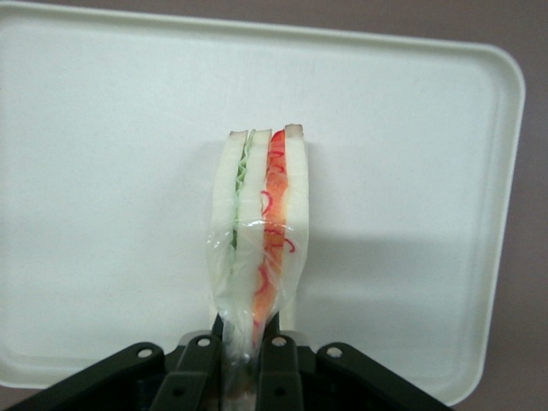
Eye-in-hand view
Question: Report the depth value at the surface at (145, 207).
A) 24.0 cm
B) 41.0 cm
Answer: A

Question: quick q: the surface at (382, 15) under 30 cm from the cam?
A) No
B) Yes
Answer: B

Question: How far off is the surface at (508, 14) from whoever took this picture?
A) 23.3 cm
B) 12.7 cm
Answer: A

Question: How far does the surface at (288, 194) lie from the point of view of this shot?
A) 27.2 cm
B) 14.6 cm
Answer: B

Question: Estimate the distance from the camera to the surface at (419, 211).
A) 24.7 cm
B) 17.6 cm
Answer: A

